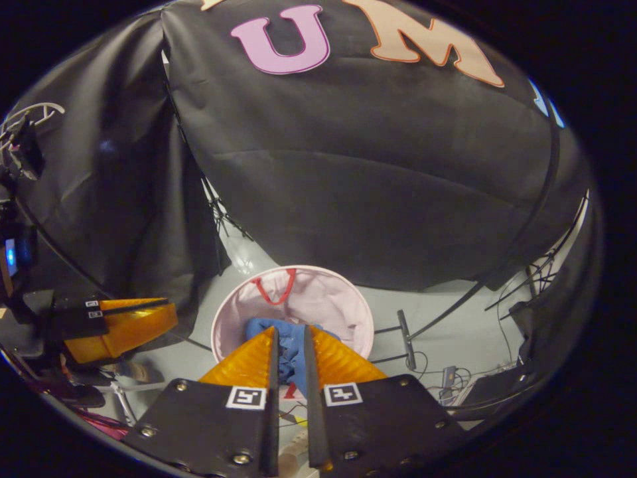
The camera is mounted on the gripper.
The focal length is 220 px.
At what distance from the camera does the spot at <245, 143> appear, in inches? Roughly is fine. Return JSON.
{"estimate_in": 23}
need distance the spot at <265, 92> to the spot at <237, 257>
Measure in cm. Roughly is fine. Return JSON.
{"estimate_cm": 83}
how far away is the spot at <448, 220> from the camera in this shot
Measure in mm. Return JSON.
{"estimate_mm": 567}
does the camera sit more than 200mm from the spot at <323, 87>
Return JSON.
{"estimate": true}
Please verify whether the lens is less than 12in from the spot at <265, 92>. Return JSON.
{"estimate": false}
